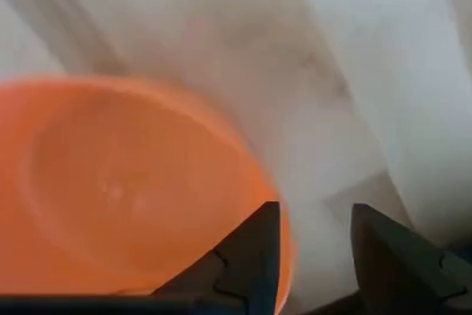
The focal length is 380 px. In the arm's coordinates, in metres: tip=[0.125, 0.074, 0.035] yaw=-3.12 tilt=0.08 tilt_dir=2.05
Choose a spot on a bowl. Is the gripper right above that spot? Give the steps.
Bowl: pixel (77, 192)
Going straight down, the gripper lands at: (303, 139)
Gap right in the picture ≈ -0.095 m
Gap up in the picture ≈ -0.020 m
Picture right, in the arm's axes = (cos(yaw), sin(yaw)) = (cos(-3.12), sin(-3.12)) = (-1.000, -0.022)
Picture up, in the arm's axes = (-sin(yaw), cos(yaw)) = (0.022, -1.000)
Move = gap right · picture right + gap up · picture up = -0.095 · (-1.000, -0.022) + (-0.020) · (0.022, -1.000) = (0.095, 0.022) m
New position = tip + move = (0.125, 0.074) + (0.095, 0.022) = (0.220, 0.096) m
Distance to move = √(0.095² + 0.022²) = 0.098 m
Lined up (within 0.02 m)? 0.098 ≥ 0.02, so no
